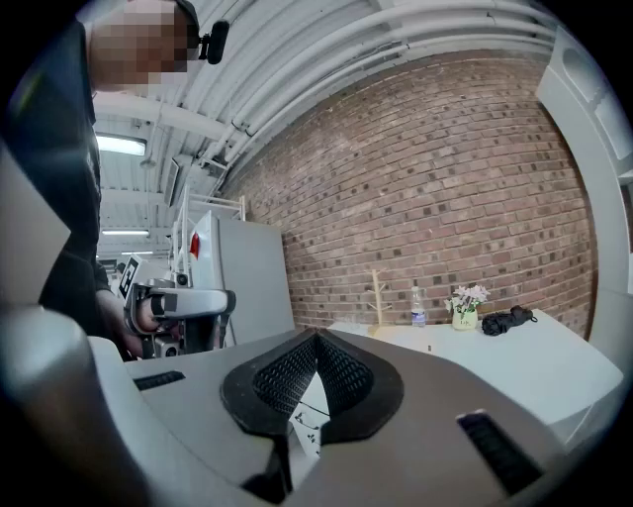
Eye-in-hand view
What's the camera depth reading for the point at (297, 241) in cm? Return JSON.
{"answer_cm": 115.5}

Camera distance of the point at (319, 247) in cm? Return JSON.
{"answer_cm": 103.2}

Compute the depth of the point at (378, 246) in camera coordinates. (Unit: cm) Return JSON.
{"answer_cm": 80.6}

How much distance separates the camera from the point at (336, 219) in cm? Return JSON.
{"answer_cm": 95.2}

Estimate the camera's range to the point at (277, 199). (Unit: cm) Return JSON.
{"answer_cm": 128.3}

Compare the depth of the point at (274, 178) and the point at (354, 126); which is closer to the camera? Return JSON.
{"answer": "point at (354, 126)"}

